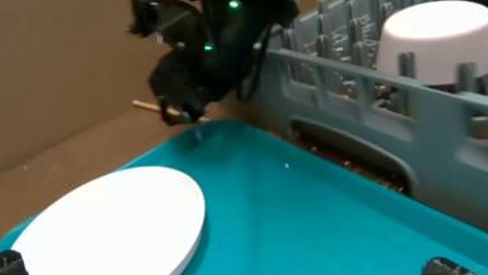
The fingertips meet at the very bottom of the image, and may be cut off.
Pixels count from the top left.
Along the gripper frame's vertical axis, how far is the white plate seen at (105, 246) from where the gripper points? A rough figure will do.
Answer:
18 cm down
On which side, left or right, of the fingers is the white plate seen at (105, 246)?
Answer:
Left
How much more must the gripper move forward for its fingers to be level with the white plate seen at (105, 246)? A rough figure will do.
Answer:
21 cm
